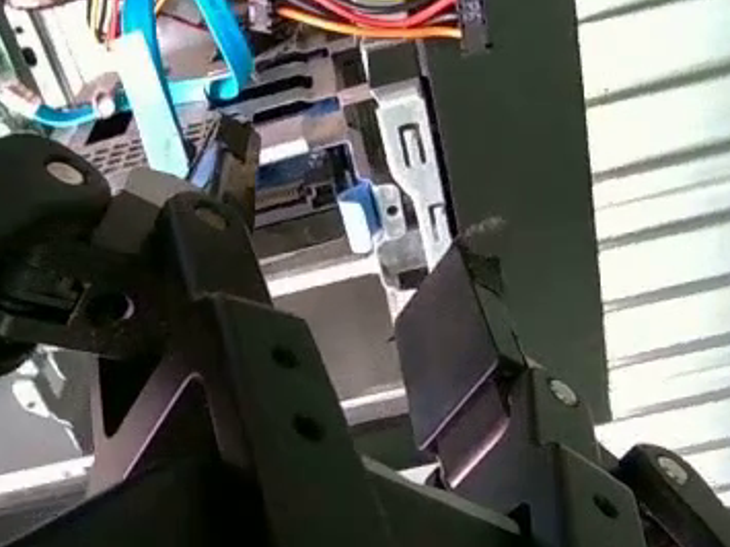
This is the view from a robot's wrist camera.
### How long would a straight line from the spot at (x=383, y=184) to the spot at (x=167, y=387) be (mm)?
Looks like 142 millimeters.

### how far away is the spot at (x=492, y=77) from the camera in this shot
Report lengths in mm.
Maybe 200 millimeters.

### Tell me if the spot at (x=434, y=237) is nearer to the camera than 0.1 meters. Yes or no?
no

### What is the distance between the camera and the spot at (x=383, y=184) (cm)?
It's about 22.8 centimeters away.

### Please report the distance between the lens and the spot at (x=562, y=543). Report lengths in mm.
89 millimeters or so.

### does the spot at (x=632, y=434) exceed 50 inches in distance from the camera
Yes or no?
no

